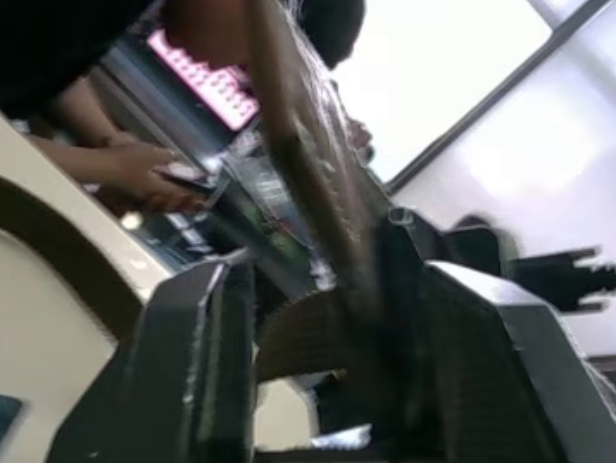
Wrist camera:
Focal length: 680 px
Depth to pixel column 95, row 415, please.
~64 mm
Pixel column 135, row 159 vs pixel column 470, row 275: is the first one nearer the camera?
No
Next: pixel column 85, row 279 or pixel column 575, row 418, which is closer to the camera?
Pixel column 575, row 418
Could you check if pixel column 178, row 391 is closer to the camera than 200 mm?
Yes
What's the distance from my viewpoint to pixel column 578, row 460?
~60 mm
